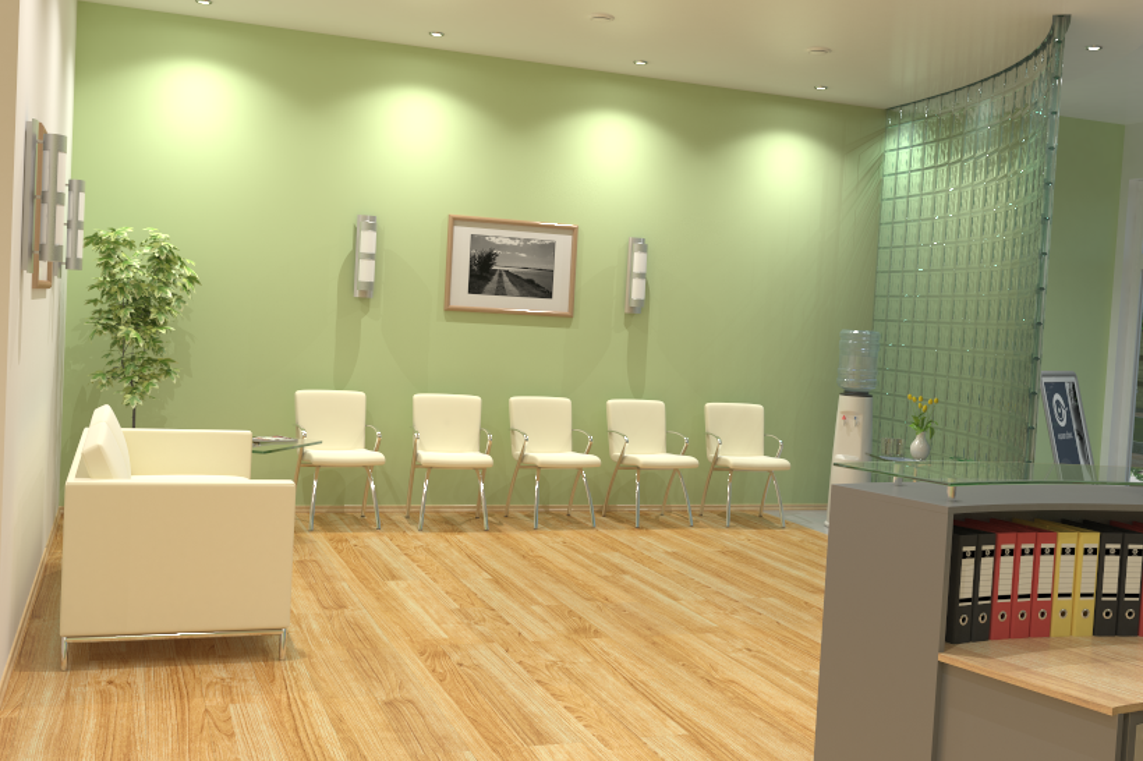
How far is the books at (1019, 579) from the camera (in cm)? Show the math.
Edges: (1001, 519), (1008, 638)
Actual size ≈ 32.3 cm
Size in the image = √((1008 − 1001)² + (638 − 519)²) = 119 px
Focal length ≈ 1240 px
Depth = focal length × actual size / size in the image = 1240 × 32.3 / 119 = 336.6 cm
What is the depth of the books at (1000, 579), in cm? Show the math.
Edges: (985, 521), (988, 639)
Actual size ≈ 32.1 cm
Size in the image = √((988 − 985)² + (639 − 521)²) = 118 px
Depth = focal length × actual size / size in the image = 1240 × 32.1 / 118 = 337.3 cm
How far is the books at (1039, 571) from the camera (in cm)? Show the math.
Edges: (1034, 525), (1033, 637)
Actual size ≈ 30.8 cm
Size in the image = √((1034 − 1033)² + (637 − 525)²) = 112 px
Depth = focal length × actual size / size in the image = 1240 × 30.8 / 112 = 341.0 cm
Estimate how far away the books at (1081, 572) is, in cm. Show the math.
Edges: (1071, 525), (1071, 636)
Actual size ≈ 30.8 cm
Size in the image = 636 − 525 = 111 px
Depth = focal length × actual size / size in the image = 1240 × 30.8 / 111 = 344.1 cm
